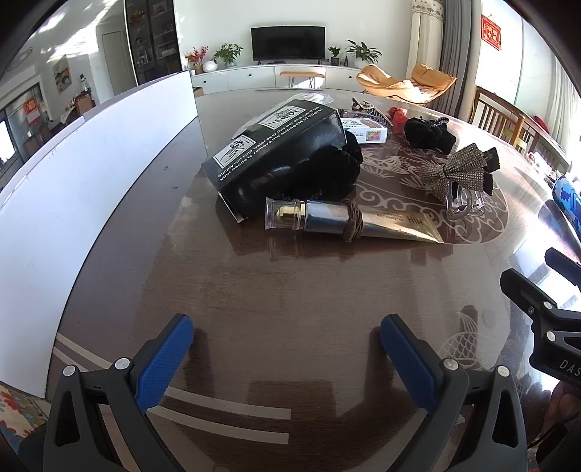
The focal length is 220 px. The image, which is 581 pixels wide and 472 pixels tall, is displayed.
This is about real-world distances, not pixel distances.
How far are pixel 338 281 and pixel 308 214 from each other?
4.3 cm

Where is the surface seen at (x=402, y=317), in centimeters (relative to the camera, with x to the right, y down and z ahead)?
(6.8, 3.8, 11.3)

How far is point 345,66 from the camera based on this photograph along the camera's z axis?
6.405 feet

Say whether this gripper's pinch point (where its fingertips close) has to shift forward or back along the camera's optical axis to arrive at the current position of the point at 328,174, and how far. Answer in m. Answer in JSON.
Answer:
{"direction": "forward", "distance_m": 0.027}

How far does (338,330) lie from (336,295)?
2.2 centimetres

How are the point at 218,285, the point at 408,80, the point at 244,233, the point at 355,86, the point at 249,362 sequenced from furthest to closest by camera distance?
1. the point at 355,86
2. the point at 408,80
3. the point at 244,233
4. the point at 218,285
5. the point at 249,362

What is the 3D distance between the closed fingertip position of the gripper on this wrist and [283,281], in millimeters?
17

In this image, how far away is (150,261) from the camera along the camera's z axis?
0.467ft

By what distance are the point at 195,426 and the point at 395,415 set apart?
0.10 metres

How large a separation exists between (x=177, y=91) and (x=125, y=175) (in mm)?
182

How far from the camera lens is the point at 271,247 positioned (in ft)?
0.48

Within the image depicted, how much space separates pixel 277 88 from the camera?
0.47 m

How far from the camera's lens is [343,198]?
168mm

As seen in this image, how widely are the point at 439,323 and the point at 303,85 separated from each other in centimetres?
276.3

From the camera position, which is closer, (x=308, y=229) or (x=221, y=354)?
(x=221, y=354)

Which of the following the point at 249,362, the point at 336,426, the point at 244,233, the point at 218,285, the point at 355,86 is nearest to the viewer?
the point at 336,426

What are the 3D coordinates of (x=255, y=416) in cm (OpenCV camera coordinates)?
(-1.4, 7.9, 8.5)

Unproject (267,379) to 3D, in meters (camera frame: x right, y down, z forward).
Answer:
(-0.009, 0.062, 0.097)

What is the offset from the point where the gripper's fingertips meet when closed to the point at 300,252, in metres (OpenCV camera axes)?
(0.010, -0.034, 0.013)

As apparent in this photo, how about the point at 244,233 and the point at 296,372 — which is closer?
the point at 296,372

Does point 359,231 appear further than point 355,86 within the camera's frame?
No

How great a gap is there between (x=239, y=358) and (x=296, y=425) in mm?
45

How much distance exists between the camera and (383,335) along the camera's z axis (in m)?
0.10

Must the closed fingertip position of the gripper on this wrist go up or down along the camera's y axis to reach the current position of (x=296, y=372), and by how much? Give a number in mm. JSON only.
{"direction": "down", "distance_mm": 25}

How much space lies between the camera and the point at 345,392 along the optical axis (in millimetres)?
91

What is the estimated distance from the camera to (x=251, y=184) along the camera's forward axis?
0.14 meters

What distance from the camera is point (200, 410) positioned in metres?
0.09
